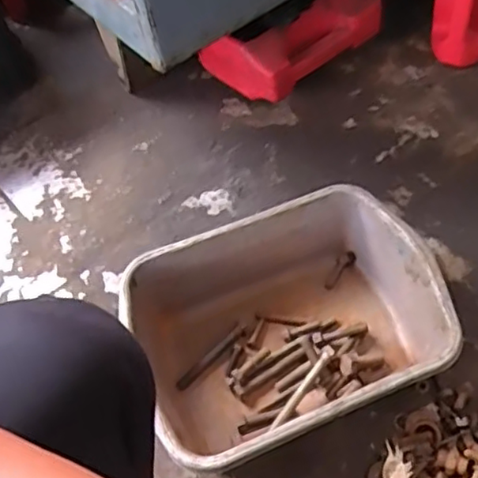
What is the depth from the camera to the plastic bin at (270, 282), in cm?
73.2
